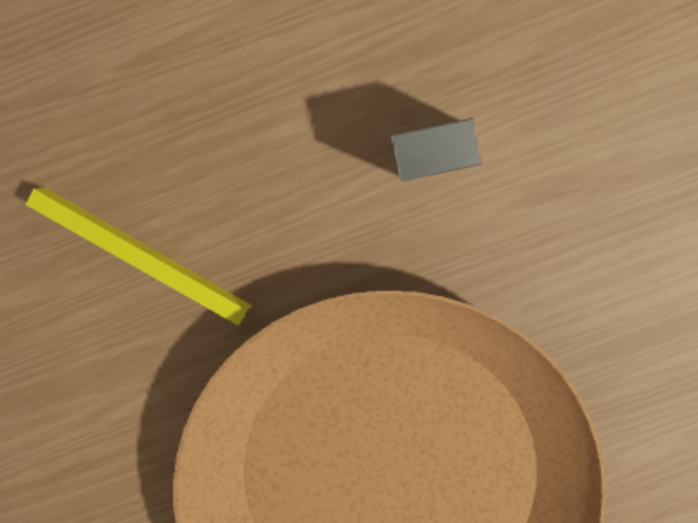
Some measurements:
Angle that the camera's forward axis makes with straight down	10°
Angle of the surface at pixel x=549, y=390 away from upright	44°
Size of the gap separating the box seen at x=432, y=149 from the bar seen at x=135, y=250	4.4in
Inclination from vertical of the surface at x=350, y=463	90°
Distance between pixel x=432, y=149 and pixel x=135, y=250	6.8in
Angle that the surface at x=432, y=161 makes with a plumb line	90°
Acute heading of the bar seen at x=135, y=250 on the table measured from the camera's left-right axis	30°
